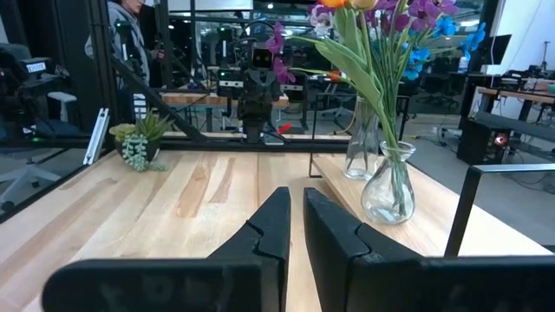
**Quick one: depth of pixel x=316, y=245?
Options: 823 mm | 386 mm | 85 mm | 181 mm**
85 mm

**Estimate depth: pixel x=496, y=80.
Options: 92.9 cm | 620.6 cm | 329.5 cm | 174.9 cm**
329.5 cm

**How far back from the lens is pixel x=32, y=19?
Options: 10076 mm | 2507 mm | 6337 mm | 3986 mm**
2507 mm

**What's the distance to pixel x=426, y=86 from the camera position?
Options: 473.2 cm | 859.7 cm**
473.2 cm

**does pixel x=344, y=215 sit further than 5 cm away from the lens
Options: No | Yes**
Yes

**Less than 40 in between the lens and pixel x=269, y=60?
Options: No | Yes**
Yes

